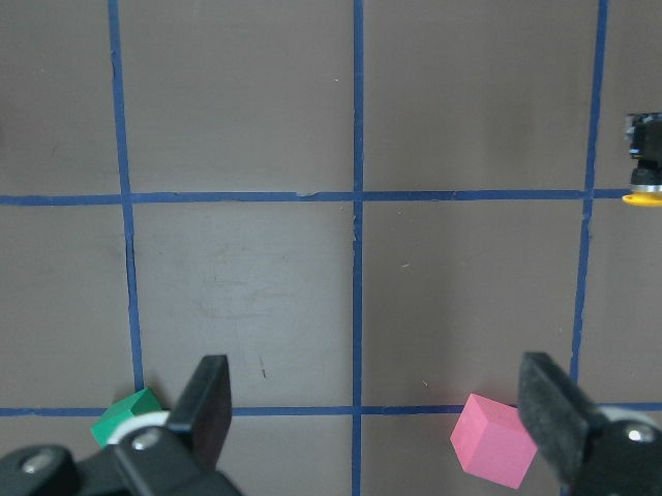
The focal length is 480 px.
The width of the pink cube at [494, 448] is 3.2 in.
